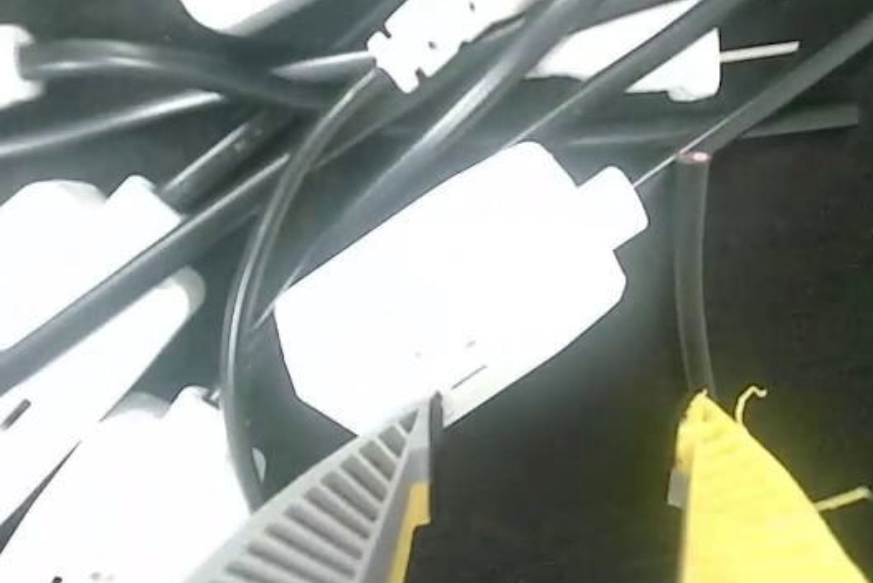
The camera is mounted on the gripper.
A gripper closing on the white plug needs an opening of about 33 millimetres.
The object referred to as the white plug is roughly 60 millimetres long.
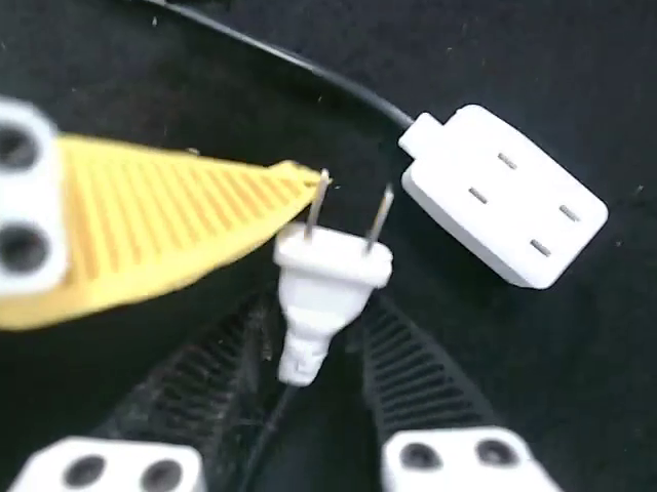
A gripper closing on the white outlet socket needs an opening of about 32 millimetres.
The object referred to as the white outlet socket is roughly 57 millimetres long.
